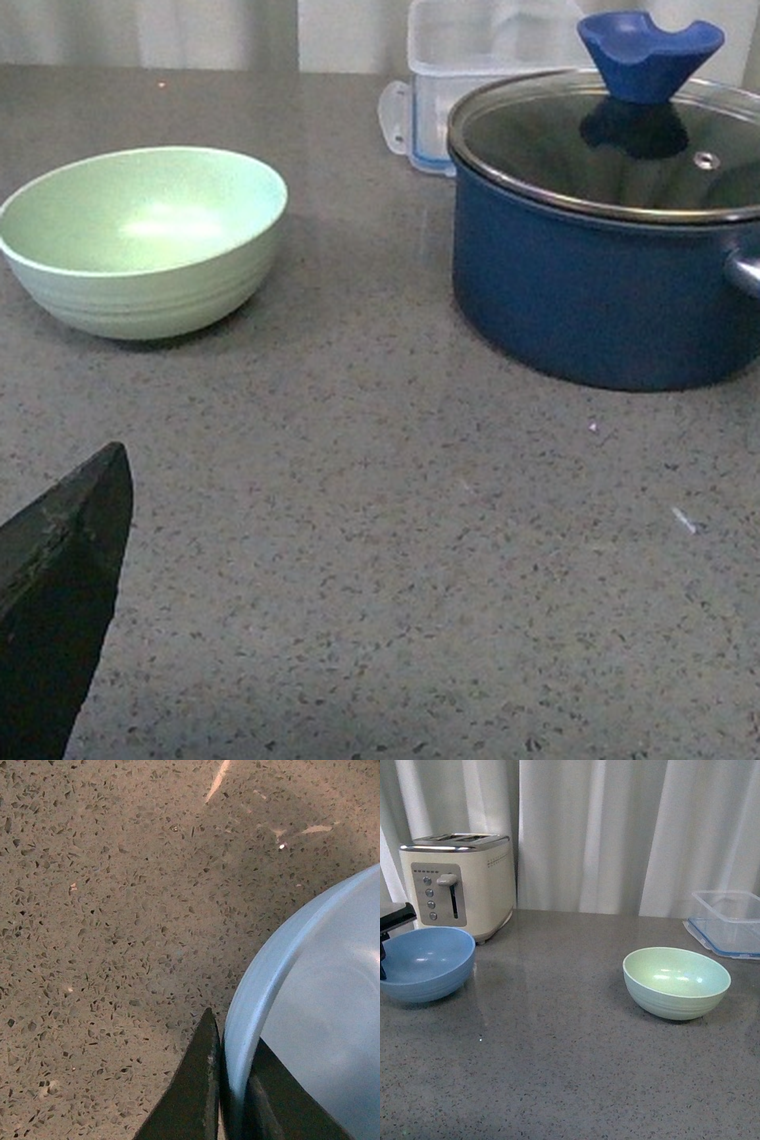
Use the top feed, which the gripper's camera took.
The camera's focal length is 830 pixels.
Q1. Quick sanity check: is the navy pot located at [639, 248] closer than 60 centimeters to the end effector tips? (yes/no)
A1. Yes

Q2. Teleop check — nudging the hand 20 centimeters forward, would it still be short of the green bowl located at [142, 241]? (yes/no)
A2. Yes

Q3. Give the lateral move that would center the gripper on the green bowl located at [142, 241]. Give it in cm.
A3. That's 14.2 centimeters to the left.

